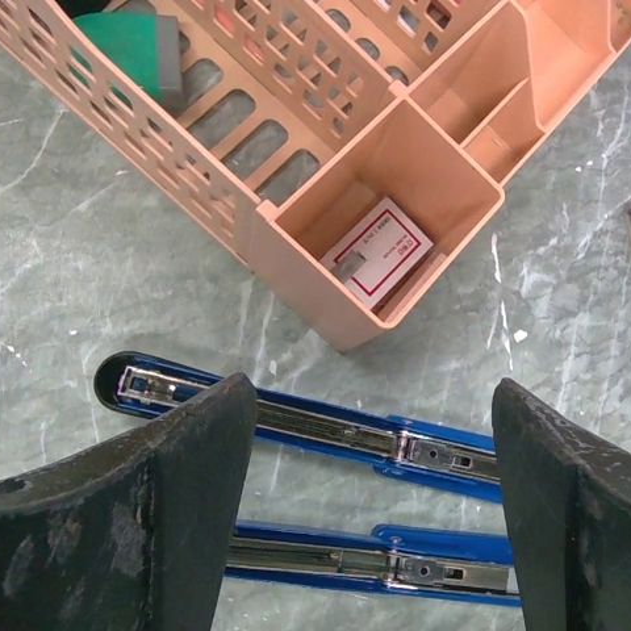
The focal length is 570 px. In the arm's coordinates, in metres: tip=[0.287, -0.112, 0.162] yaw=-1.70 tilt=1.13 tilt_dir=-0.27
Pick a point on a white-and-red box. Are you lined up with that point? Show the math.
White-and-red box: at (383, 237)
Spot straight below the gripper: (303, 411)
Error right in the image ≈ 0.039 m
Error up in the image ≈ 0.093 m
Image right, in the arm's axes = (cos(yaw), sin(yaw)) = (cos(-1.70), sin(-1.70)) = (-0.129, -0.992)
Image up, in the arm's axes = (-sin(yaw), cos(yaw)) = (0.992, -0.129)
Move = error right × image right + error up × image up = 0.039 × (-0.129, -0.992) + 0.093 × (0.992, -0.129) = (0.087, -0.051) m
New position = tip + move = (0.287, -0.112) + (0.087, -0.051) = (0.374, -0.163) m
Length of the move = √(0.087² + (-0.051)²) = 0.101 m
Lined up (within 0.02 m)? 0.101 ≥ 0.02, so no
